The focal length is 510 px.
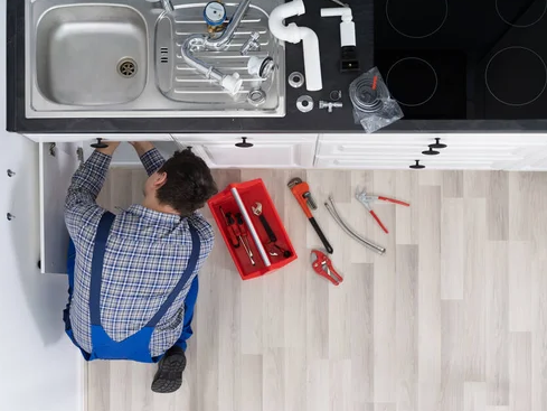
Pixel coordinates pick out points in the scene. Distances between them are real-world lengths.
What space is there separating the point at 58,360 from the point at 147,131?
1192 mm

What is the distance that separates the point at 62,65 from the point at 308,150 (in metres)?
0.96

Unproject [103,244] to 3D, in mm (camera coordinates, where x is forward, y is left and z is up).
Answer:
(1703, 568, -131)

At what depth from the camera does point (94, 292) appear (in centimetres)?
178

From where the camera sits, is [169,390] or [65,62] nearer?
[65,62]

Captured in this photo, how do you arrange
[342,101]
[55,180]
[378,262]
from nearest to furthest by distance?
[342,101] → [55,180] → [378,262]

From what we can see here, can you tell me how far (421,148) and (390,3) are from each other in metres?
0.52

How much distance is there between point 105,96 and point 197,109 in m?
0.43

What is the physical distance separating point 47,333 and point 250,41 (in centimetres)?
142

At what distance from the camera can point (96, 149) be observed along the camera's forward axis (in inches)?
74.2

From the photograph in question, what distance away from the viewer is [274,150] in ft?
6.61

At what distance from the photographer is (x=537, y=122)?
1.61m

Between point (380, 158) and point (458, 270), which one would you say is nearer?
point (380, 158)

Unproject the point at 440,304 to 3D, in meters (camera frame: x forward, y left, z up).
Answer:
(2.55, -0.81, -0.48)

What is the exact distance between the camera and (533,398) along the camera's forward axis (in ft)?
8.36

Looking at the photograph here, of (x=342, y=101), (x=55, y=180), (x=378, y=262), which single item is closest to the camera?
(x=342, y=101)

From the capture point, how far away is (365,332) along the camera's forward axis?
255 cm

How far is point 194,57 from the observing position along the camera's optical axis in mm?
1600

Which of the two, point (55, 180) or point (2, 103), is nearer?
point (2, 103)

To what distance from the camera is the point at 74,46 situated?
5.94 feet

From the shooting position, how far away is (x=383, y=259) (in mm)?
2543

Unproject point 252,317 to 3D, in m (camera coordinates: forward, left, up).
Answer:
(2.53, 0.11, -0.55)

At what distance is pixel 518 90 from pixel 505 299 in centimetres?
123
